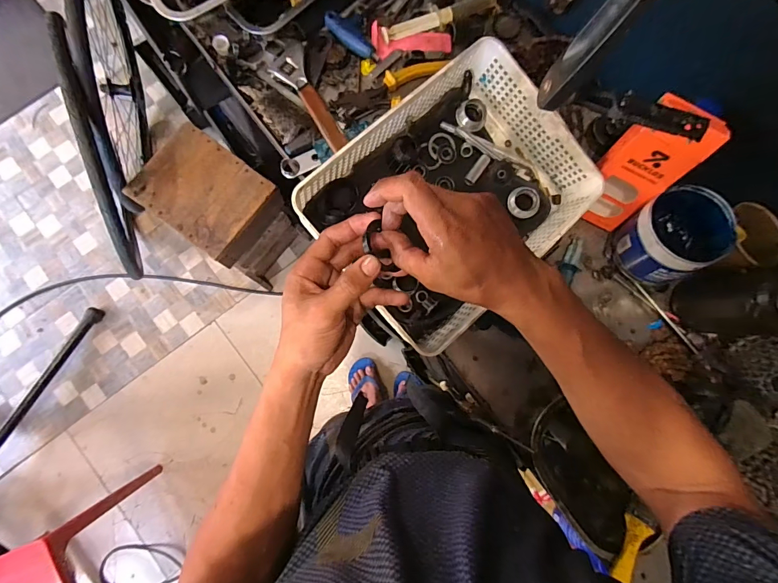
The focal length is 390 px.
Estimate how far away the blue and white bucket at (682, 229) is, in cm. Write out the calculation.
Edge pixels: (618, 266), (730, 205)
Real size ~ 17.0 cm
Size in pixels = sqrt((730 - 618)**2 + (266 - 205)**2) = 128 px
Depth = focal length * real size / size in pixels = 390 * 17.0 / 128 = 51.8 cm
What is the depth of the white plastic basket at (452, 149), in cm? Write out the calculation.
Edge pixels: (313, 237), (516, 60)
Real size ~ 35.2 cm
Size in pixels = sqrt((516 - 313)**2 + (237 - 60)**2) = 269 px
Depth = focal length * real size / size in pixels = 390 * 35.2 / 269 = 51.0 cm
